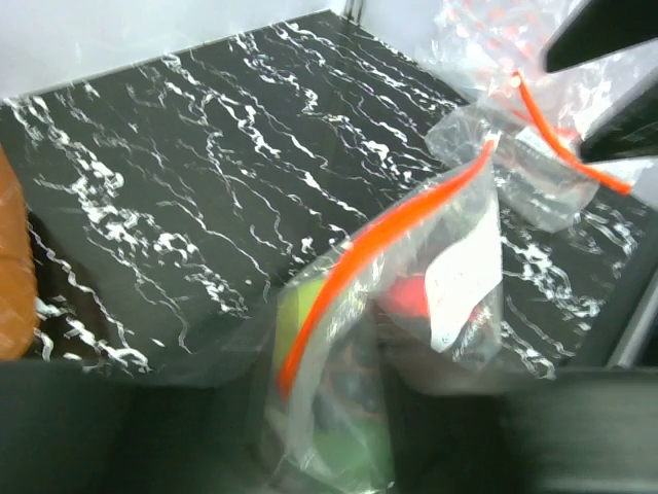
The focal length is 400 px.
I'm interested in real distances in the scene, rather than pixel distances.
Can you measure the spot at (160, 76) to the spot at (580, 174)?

64.7cm

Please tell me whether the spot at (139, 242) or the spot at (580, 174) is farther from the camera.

The spot at (580, 174)

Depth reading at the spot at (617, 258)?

52.4cm

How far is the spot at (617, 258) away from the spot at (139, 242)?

59.1cm

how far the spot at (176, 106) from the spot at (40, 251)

27.2cm

